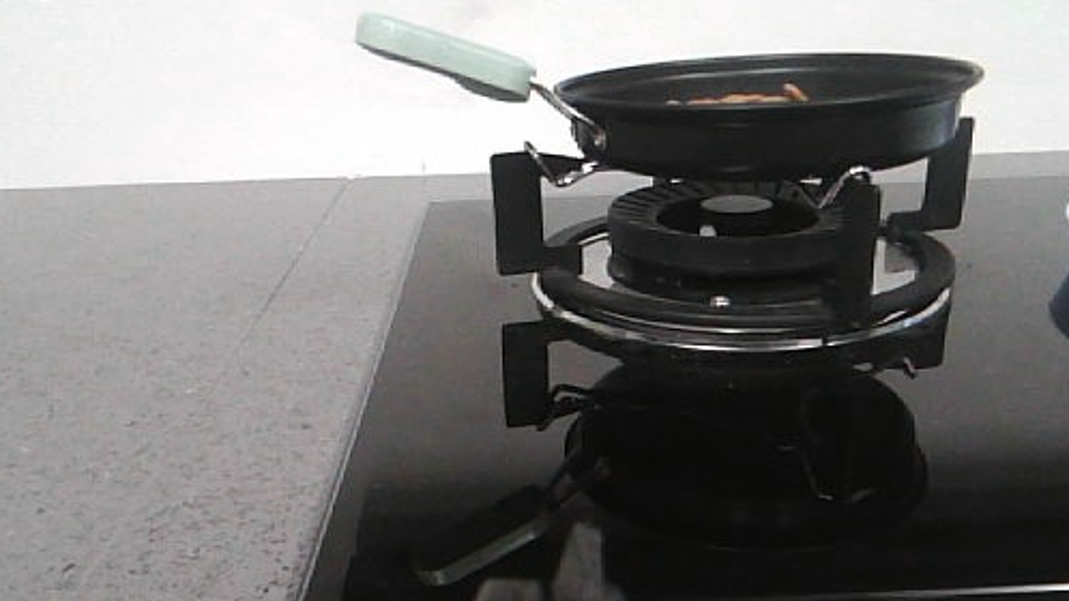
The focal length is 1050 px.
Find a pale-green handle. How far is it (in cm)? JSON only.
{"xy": [443, 50], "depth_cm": 36.2}
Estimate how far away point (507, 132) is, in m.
0.705
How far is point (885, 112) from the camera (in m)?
0.353
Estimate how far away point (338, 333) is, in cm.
43.6
